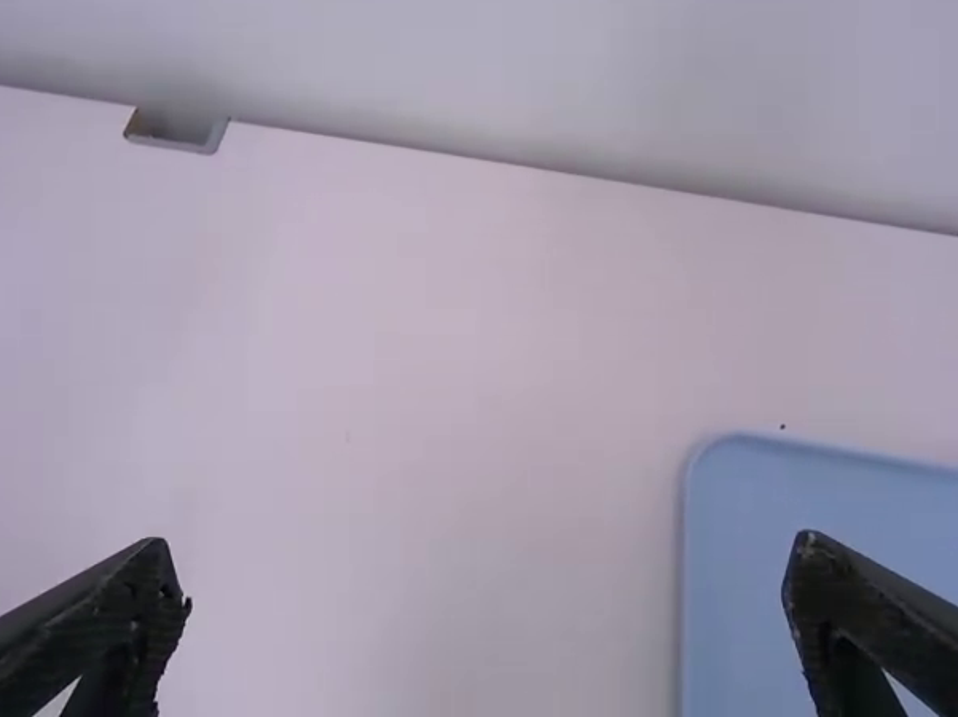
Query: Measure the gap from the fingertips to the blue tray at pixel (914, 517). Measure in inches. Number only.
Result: 13.9
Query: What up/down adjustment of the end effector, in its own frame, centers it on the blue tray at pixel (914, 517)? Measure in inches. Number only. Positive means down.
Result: 6.5
